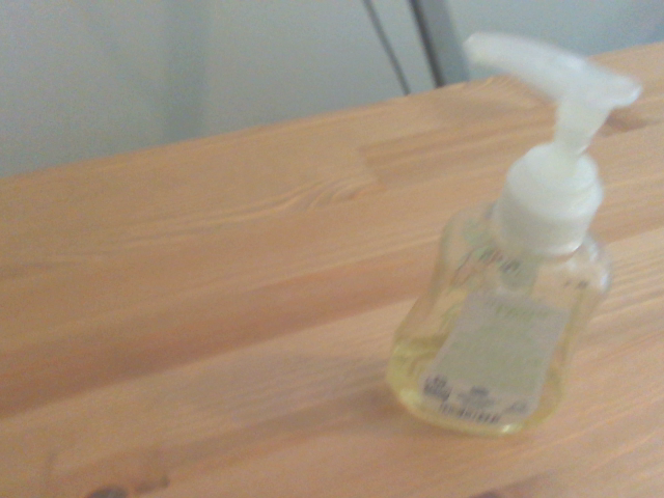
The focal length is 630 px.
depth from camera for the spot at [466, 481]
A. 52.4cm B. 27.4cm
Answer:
B. 27.4cm
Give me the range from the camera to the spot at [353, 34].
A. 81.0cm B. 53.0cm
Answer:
A. 81.0cm
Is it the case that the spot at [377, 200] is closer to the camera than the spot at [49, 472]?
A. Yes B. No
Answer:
B. No
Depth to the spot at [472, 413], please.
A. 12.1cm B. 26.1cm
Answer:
B. 26.1cm
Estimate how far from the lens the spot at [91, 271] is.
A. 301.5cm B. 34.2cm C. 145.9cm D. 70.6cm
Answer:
B. 34.2cm
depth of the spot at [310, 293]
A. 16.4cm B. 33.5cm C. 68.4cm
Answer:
B. 33.5cm
